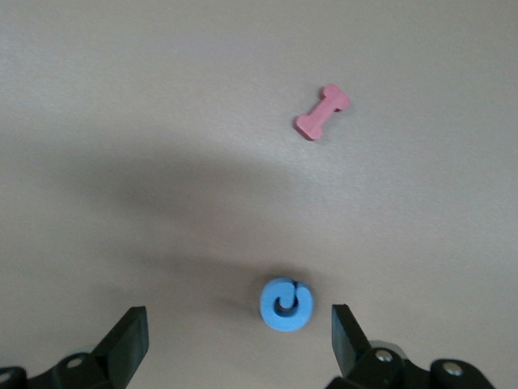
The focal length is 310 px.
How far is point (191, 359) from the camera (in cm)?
19.6
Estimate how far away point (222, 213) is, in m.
0.189
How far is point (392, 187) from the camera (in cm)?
19.3
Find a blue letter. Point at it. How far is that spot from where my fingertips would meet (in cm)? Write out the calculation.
Where the fingertips would meet: pixel (240, 309), depth ~ 16.4 cm
Blue letter: pixel (286, 305), depth ~ 18.9 cm
Ahead = object depth - fingertip depth = 18.9 - 16.4 = 2.5 cm
Right of the fingertips ~ 2.7 cm
Down from the fingertips ~ 0.6 cm
Distance = sqrt(ahead**2 + right**2 + down**2) = sqrt(2.5**2 + 2.7**2 + 0.6**2) = 3.7 cm
